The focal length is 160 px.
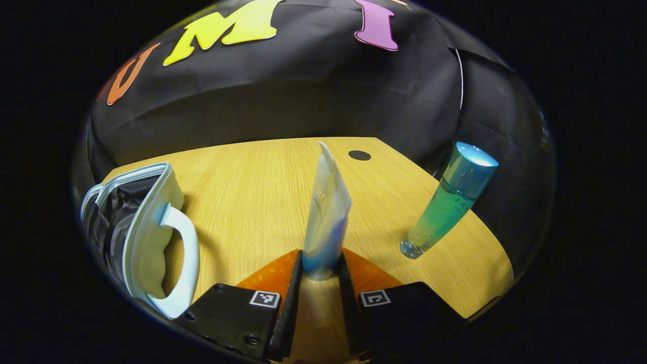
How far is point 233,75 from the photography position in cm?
24.9

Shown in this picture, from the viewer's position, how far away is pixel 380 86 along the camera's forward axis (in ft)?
1.18

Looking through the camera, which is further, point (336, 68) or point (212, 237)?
point (336, 68)

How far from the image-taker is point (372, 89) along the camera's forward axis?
0.36 metres

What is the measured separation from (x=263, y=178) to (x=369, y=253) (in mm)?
211

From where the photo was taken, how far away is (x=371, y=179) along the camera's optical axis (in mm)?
284

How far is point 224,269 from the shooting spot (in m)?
0.12

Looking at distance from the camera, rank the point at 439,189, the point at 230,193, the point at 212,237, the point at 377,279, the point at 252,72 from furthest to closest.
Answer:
the point at 252,72 → the point at 230,193 → the point at 212,237 → the point at 439,189 → the point at 377,279

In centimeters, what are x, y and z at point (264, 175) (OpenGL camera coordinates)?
(-10.3, 1.6, -27.0)

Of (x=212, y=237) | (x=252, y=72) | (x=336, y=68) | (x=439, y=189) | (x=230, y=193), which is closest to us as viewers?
(x=439, y=189)

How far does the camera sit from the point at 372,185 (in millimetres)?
269

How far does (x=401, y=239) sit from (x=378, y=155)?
260mm

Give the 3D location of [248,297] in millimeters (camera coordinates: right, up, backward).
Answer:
(-39, -67, -57)

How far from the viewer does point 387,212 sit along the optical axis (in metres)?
0.21

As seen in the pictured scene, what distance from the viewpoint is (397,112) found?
1.390 ft

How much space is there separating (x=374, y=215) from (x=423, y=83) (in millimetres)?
529

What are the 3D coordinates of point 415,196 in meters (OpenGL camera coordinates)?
(0.165, -0.026, -0.252)

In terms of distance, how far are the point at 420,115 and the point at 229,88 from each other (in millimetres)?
577

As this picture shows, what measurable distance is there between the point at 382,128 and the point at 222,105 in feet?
1.51

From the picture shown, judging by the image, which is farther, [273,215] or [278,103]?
[278,103]

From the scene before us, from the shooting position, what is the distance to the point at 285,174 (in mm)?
277

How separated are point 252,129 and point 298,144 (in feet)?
0.43

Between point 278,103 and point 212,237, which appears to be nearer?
point 212,237
